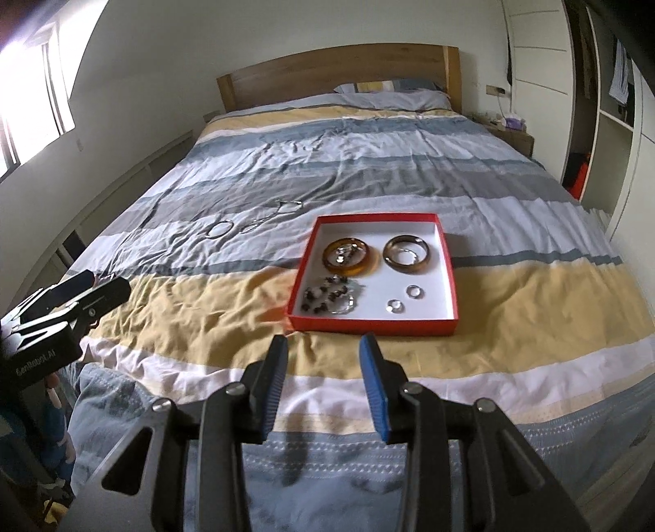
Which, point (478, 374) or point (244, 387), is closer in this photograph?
point (244, 387)

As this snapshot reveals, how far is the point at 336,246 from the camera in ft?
1.339

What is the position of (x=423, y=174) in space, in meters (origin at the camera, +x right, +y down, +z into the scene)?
(0.245, -0.250, 0.553)

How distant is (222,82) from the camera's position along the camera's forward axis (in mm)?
1456

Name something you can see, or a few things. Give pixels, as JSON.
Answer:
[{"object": "dark beaded bracelet", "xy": [328, 299]}, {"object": "brown bangle", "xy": [406, 252]}, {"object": "amber bangle", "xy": [347, 257]}]

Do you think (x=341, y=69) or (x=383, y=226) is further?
(x=341, y=69)

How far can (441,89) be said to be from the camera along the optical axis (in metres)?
1.294

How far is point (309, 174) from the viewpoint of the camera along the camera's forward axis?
64.8cm

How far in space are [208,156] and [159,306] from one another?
1.006 meters

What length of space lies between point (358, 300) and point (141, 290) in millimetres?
441

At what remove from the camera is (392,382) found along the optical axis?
85mm

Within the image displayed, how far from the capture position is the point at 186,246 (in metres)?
0.504

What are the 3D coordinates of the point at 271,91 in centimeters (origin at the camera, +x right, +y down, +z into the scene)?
(-40.5, -140.5, 151.6)

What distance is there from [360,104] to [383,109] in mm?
146

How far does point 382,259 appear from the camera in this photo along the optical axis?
382mm

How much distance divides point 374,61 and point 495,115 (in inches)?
40.24

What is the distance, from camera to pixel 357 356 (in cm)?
27.8

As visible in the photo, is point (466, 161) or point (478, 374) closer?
point (478, 374)
